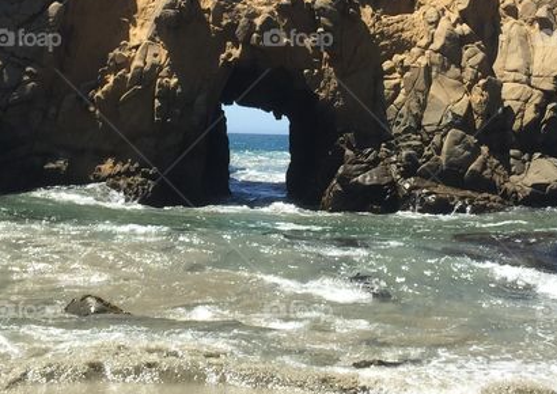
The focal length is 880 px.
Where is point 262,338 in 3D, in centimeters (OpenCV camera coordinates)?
(-16, 146, 942)

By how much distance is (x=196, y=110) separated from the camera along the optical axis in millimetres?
22022

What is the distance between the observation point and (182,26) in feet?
71.5

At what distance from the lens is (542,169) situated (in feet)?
74.1

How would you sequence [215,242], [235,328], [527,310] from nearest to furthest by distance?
[235,328] < [527,310] < [215,242]

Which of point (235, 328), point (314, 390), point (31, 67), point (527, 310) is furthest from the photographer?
point (31, 67)

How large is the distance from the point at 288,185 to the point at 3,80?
9.25 metres

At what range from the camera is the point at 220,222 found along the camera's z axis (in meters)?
18.6

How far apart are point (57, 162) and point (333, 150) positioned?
7.05 m

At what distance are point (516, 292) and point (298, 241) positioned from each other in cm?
463

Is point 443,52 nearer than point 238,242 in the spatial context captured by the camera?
No

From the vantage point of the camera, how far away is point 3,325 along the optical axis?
377 inches

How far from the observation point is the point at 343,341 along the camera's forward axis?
31.3 feet

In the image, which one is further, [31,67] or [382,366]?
[31,67]

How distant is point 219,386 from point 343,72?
16.0 meters

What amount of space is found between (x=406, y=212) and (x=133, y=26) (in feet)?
27.7

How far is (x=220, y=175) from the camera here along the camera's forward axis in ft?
87.0

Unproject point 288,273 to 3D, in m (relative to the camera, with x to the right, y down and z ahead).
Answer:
(0.15, 1.11, 13.18)

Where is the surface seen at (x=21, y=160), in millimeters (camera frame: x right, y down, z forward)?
(-6382, -905, 21793)

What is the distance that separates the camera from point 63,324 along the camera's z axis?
9.73 meters

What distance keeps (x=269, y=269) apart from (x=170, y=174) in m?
9.28

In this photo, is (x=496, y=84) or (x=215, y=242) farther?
(x=496, y=84)

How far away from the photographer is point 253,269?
43.6 feet
